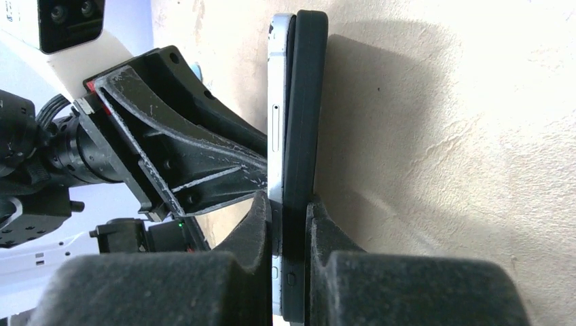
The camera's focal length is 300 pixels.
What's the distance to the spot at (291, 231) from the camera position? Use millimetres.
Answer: about 94 millimetres
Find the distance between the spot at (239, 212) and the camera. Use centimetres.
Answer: about 33.1 centimetres
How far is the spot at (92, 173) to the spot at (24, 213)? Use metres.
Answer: about 0.068 metres
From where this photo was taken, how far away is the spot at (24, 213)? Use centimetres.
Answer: about 21.8 centimetres
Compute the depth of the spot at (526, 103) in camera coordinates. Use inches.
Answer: about 3.7 inches
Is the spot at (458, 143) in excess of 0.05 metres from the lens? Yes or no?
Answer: yes
